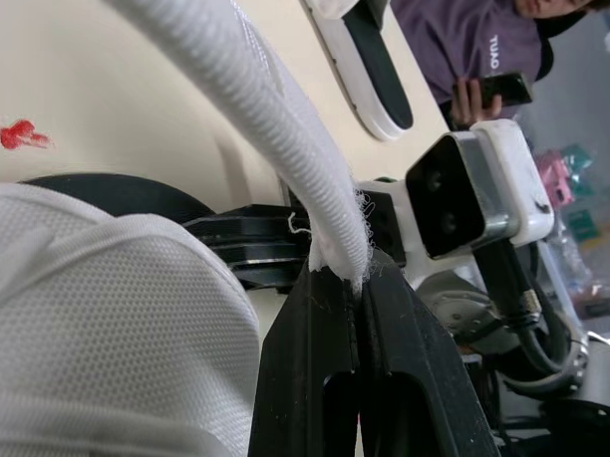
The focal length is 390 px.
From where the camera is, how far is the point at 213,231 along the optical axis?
0.133 metres

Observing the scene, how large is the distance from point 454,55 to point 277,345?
3.558ft

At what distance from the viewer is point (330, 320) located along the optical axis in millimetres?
66

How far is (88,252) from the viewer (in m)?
0.100

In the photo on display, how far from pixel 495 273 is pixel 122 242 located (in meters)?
0.125

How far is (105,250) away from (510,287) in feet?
0.428

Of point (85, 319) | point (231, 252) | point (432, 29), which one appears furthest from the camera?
point (432, 29)

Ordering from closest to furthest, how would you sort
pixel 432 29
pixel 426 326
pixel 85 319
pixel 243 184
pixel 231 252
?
pixel 426 326 → pixel 85 319 → pixel 231 252 → pixel 243 184 → pixel 432 29

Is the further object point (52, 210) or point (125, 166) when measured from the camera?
point (125, 166)

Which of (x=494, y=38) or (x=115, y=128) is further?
(x=494, y=38)

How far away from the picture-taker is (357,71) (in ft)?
1.087

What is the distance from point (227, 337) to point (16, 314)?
0.052m

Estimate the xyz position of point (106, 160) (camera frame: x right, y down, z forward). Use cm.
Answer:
(-8.0, -2.7, 15.8)

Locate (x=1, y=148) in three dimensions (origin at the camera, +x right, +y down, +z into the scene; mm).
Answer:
(-103, -27, 132)

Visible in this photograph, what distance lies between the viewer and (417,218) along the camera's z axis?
0.548 ft

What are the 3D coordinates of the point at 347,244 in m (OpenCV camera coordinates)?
(0.008, 0.003, 0.070)

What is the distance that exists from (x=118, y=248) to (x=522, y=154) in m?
0.136

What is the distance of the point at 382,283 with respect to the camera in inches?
2.87

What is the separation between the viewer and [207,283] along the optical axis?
11.4cm

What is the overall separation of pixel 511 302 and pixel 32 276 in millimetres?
146

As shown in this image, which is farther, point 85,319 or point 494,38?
point 494,38

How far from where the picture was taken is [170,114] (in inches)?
7.53

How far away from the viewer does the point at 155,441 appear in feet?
0.312
